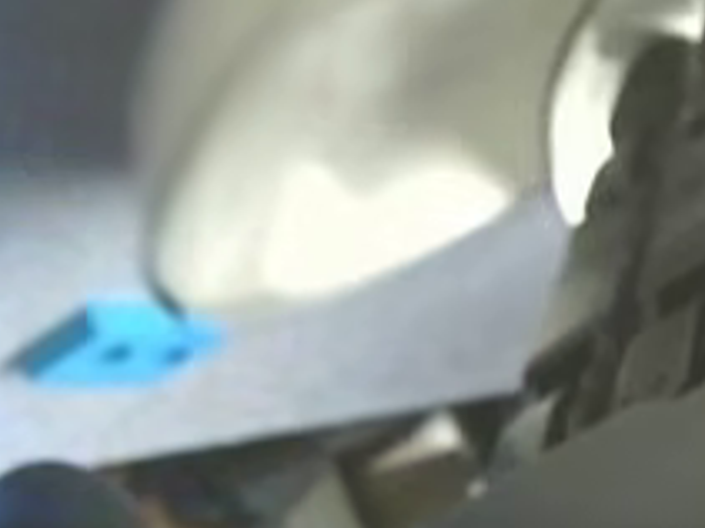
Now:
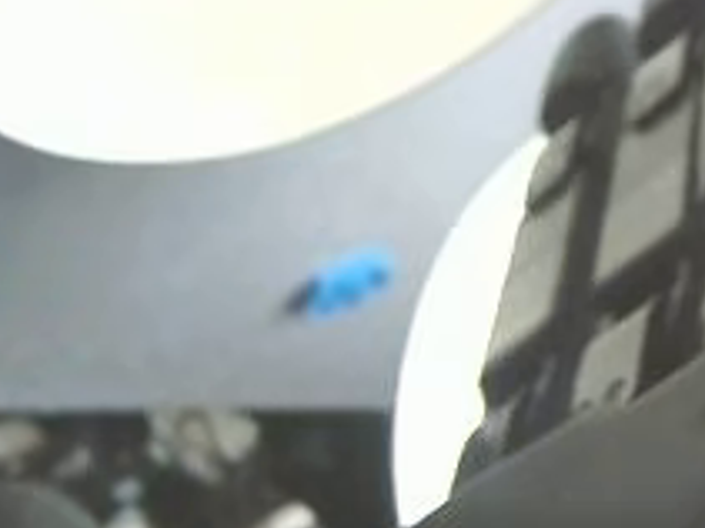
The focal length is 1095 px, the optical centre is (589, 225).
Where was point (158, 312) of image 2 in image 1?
[453, 322]
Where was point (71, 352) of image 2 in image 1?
[362, 371]
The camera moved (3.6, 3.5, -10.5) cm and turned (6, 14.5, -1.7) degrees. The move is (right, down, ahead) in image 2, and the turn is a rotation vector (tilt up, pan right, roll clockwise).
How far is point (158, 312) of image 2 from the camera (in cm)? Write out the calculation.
In image 1: (453, 322)
Lens distortion: small
Corrected for the turn = (453, 322) rotated by (-6, -14.5, 1.7) degrees = (146, 442)
Disparity in y = 442 − 312 = 130 px
Pixels from centre = 442 − 225 = 217 px
Depth = (focal length × move down − pixels from centre × move ahead) ÷ disparity = (1095 × 3.5 − 217 × (-10.5)) ÷ 130 = (3832.5 − (-2278.5)) ÷ 130 = 6111 ÷ 130 = 47.0 cm
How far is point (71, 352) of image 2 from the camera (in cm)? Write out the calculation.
In image 1: (362, 371)
Lens distortion: small
Corrected for the turn = (362, 371) rotated by (-6, -14.5, 1.7) degrees = (35, 498)
Disparity in y = 498 − 352 = 146 px
Pixels from centre = 498 − 225 = 273 px
Depth = (focal length × move down − pixels from centre × move ahead) ÷ disparity = (1095 × 3.5 − 273 × (-10.5)) ÷ 146 = (3832.5 − (-2866.5)) ÷ 146 = 6699 ÷ 146 = 45.9 cm
